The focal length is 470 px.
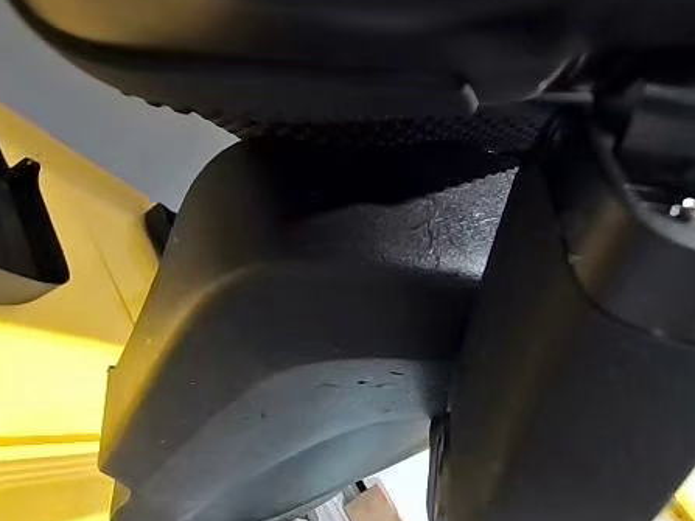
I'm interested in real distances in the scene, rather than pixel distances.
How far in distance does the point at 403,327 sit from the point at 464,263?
0.65 inches

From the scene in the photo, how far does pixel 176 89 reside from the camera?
62 mm

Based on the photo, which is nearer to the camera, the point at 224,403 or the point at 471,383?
the point at 471,383

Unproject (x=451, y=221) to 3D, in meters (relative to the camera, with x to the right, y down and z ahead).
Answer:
(0.019, -0.007, 0.084)

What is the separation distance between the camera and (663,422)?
5.9cm

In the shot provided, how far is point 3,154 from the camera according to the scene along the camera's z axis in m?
0.54

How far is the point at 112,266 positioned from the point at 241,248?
1.813ft

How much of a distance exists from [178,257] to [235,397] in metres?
0.03

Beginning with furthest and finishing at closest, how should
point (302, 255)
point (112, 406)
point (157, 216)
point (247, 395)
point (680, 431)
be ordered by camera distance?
1. point (157, 216)
2. point (112, 406)
3. point (247, 395)
4. point (302, 255)
5. point (680, 431)

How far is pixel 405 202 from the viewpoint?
0.09 metres

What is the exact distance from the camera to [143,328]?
120mm

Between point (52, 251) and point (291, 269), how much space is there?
47.1cm

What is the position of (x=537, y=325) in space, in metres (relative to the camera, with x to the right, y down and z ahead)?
(0.025, 0.009, 0.059)

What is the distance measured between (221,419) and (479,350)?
67 mm

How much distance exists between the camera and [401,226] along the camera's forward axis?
0.08 metres

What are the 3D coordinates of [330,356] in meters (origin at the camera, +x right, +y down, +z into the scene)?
(-0.003, 0.019, 0.094)

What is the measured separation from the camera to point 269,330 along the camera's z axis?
9.3cm

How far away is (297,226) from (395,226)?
1.7 cm

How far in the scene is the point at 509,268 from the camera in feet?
0.21

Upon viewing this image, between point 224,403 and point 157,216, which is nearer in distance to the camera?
point 224,403

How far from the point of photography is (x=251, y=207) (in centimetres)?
9.1

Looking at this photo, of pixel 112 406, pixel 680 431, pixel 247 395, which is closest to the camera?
pixel 680 431

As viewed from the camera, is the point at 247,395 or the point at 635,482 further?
the point at 247,395
